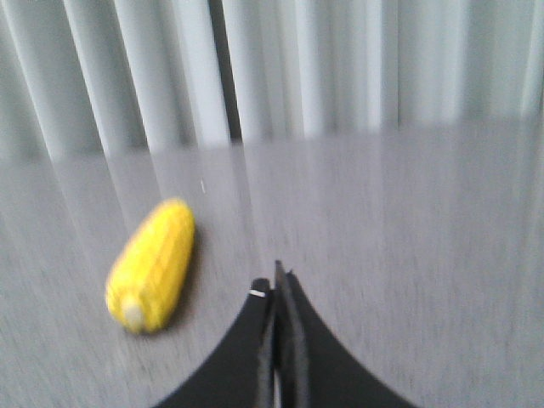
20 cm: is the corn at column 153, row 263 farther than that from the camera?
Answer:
yes
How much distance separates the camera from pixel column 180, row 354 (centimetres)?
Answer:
Estimated at 29.2 cm.
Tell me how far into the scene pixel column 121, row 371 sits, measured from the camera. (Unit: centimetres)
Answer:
Depth: 28.3 cm.
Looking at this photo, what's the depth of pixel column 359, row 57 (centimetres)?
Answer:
That's 70.6 cm.
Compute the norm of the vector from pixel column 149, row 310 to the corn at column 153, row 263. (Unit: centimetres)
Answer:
I get 3.5 cm.
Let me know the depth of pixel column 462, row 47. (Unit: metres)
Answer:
0.678 m, roughly.
